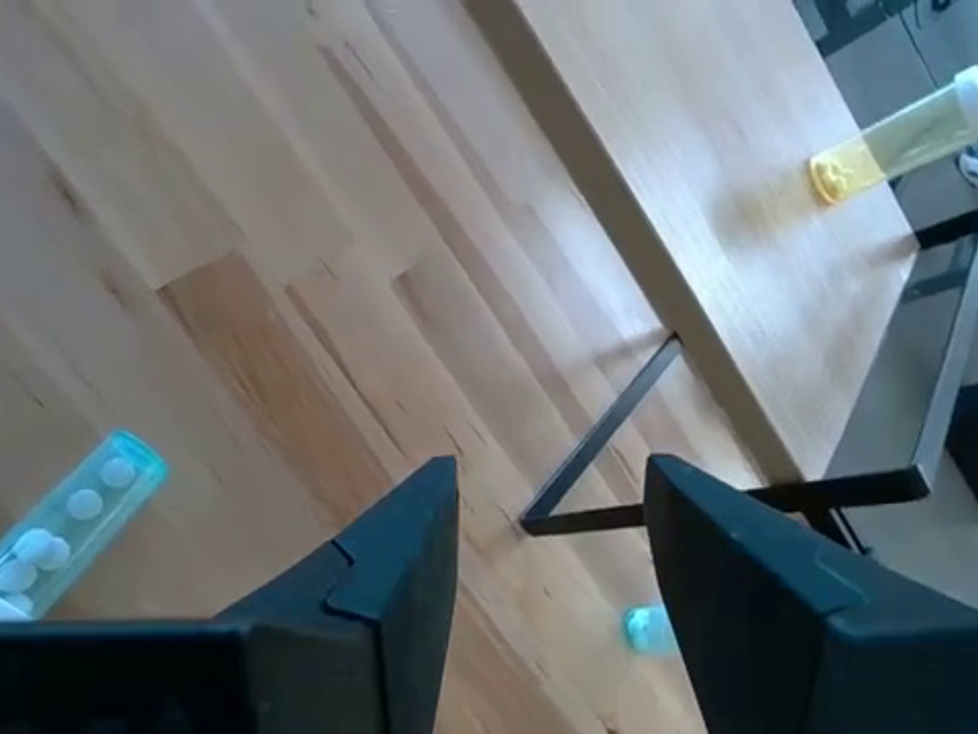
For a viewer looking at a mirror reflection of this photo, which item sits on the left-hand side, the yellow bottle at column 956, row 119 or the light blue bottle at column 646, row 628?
the yellow bottle
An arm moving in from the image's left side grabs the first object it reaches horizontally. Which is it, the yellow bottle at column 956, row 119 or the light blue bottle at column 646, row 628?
the light blue bottle
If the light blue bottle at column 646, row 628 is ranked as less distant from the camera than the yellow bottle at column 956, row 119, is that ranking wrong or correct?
wrong
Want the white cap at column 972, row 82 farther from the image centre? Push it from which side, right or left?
left
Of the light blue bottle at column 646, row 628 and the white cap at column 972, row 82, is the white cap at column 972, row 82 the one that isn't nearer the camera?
no
